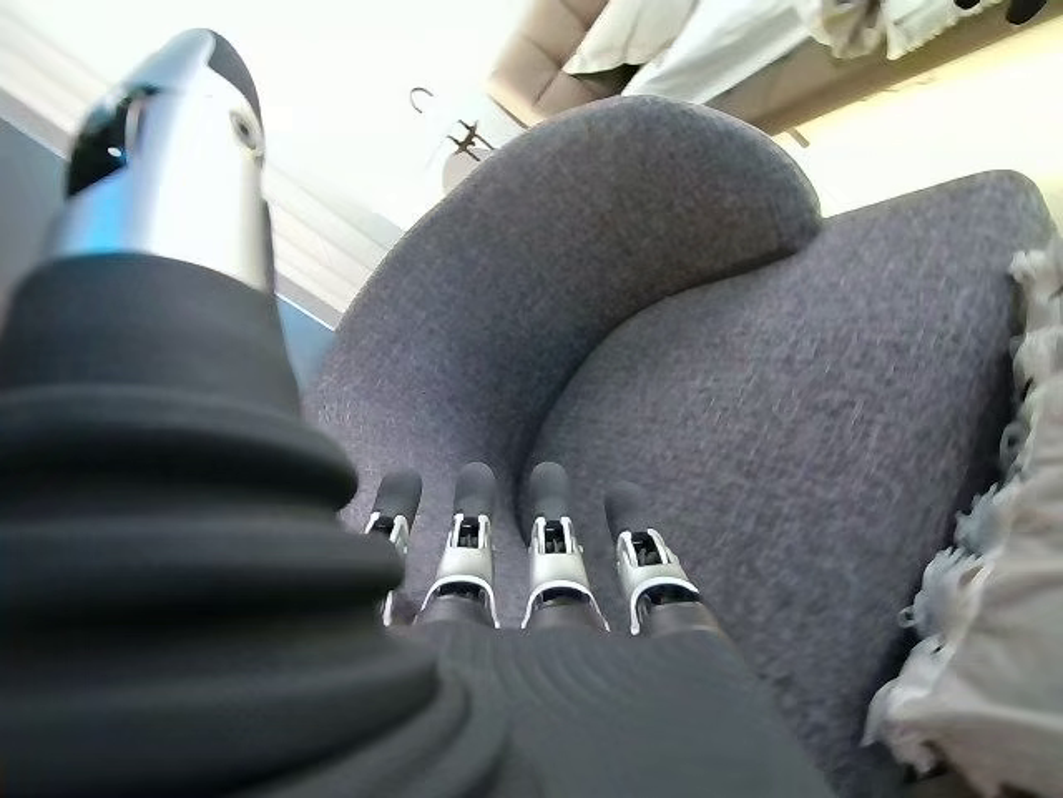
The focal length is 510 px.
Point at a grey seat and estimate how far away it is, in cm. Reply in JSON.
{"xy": [633, 300], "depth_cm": 83.6}
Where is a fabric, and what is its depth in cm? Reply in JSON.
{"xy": [633, 32], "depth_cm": 176.4}
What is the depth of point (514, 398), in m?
0.901
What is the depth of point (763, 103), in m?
1.340
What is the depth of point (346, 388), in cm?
82.4
